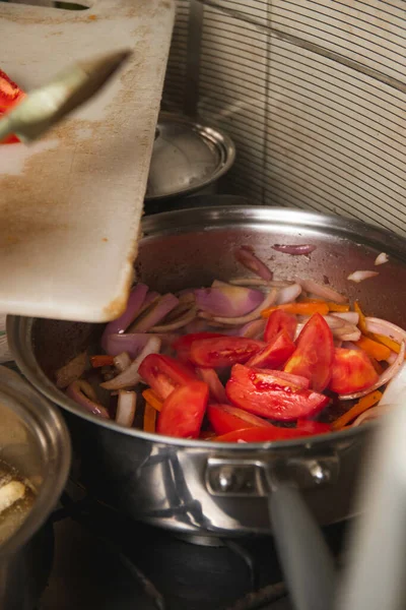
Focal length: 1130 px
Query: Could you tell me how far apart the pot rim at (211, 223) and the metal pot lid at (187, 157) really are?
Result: It's about 5.6 inches.
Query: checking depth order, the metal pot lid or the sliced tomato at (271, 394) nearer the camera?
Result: Closer: the sliced tomato
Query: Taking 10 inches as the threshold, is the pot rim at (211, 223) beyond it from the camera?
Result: yep
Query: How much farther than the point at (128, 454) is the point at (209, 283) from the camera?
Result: Around 8.6 inches, I think.
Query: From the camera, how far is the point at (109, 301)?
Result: About 23.8 inches from the camera.
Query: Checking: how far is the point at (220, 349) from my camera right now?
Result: It's about 30.0 inches away.
